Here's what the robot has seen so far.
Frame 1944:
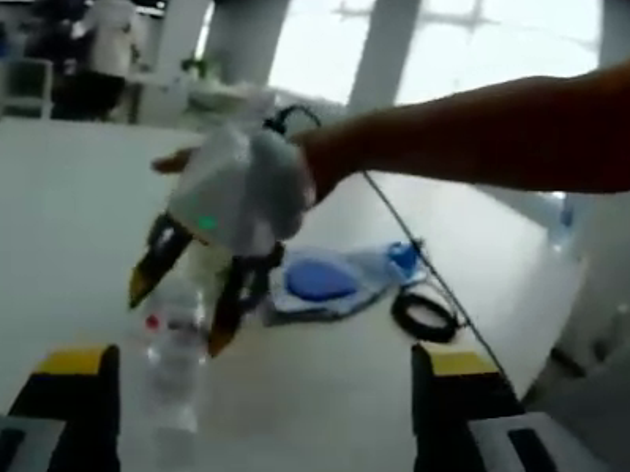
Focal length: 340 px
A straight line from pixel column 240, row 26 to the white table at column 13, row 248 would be 245.8 inches long.
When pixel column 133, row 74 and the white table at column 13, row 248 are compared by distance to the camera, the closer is the white table at column 13, row 248.
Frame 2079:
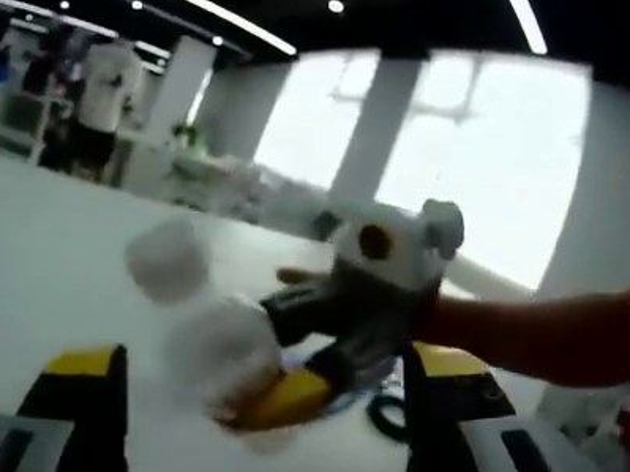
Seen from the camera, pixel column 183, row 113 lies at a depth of 203.9 inches.
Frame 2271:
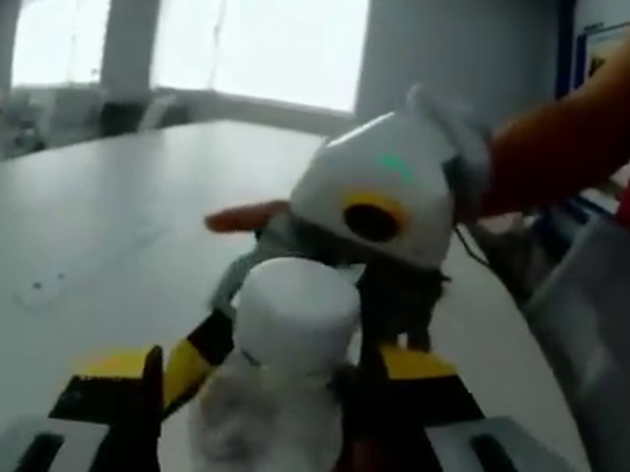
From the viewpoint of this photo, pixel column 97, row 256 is 14.2 inches away.
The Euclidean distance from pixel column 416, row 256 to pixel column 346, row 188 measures 1.7 inches.
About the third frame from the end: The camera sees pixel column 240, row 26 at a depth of 201.9 inches.
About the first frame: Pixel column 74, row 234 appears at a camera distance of 14.3 inches.
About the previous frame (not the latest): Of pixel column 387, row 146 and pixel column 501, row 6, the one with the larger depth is pixel column 387, row 146.
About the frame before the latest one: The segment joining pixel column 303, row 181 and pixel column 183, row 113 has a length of 110.0 inches.
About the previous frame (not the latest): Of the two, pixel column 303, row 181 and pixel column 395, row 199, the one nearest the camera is pixel column 395, row 199.
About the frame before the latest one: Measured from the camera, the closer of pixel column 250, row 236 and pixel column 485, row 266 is pixel column 250, row 236.
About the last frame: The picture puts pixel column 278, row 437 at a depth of 3.5 inches.
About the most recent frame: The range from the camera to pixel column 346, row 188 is 4.8 inches.
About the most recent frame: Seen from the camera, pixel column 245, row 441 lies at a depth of 3.5 inches.
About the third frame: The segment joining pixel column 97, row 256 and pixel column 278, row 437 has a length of 15.0 inches.
